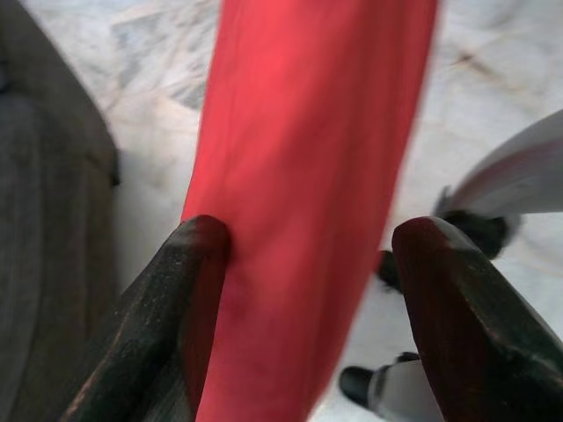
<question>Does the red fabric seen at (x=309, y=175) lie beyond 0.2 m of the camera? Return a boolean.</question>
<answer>false</answer>
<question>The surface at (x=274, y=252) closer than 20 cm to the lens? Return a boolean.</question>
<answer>true</answer>
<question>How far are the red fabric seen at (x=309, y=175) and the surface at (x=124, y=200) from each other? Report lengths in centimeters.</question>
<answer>~88.0 cm</answer>
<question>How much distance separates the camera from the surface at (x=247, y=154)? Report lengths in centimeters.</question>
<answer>~8.7 cm</answer>
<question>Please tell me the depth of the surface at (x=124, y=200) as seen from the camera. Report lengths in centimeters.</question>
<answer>~86.9 cm</answer>
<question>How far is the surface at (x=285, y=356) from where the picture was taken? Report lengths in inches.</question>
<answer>~3.5 in</answer>
